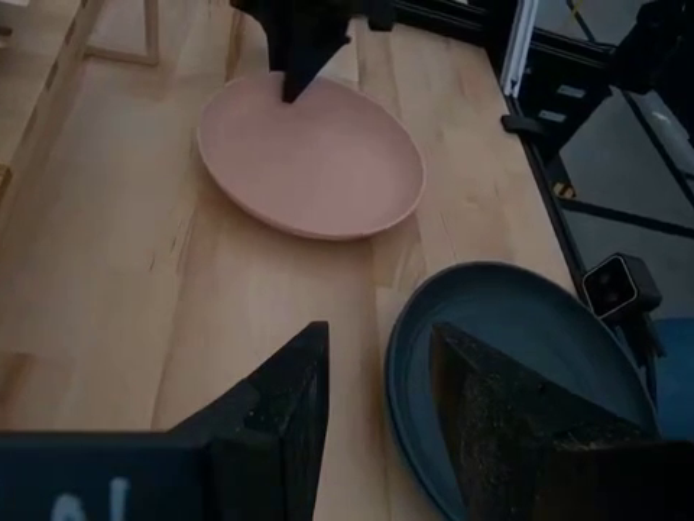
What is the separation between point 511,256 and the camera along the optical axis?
0.431 meters

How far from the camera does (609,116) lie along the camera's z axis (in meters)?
2.890

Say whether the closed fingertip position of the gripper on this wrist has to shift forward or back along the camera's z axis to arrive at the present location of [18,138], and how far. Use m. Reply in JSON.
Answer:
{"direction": "forward", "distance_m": 0.028}

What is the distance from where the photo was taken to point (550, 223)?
47.8 cm

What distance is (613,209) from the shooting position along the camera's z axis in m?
2.266

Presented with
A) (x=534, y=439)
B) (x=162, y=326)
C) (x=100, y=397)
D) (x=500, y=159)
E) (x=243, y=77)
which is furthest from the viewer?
(x=500, y=159)

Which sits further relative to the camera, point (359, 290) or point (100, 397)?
point (359, 290)

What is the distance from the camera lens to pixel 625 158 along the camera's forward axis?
103.08 inches

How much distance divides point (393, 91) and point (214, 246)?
0.998 ft

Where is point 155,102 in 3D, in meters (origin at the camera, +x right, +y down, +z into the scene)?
(-0.168, -0.139, 0.407)

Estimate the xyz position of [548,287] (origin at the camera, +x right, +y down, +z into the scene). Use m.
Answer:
(0.156, 0.021, 0.362)

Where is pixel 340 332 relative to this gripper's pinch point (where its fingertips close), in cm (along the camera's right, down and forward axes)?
(-1.4, 3.0, 22.1)

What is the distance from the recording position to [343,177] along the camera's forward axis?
1.390ft

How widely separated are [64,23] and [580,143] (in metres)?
2.808

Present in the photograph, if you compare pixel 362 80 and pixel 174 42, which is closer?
pixel 174 42

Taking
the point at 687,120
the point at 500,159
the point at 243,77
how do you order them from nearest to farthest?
the point at 243,77 → the point at 500,159 → the point at 687,120

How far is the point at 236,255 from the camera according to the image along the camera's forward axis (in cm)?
34.1

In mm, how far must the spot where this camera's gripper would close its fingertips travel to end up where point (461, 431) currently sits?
29

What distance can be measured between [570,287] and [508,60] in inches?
13.50

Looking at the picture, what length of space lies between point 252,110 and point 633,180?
263.8 cm

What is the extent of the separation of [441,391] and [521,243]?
0.382 metres

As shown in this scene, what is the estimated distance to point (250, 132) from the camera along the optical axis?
16.60 inches

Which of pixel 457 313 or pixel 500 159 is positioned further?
pixel 500 159

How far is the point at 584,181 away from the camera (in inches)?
91.61

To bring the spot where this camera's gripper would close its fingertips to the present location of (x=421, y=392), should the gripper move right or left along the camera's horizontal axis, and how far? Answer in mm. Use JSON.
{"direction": "right", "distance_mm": 39}

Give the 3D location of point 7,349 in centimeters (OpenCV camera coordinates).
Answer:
(-19.1, 5.0, 25.8)

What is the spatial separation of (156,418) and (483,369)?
23.5 cm
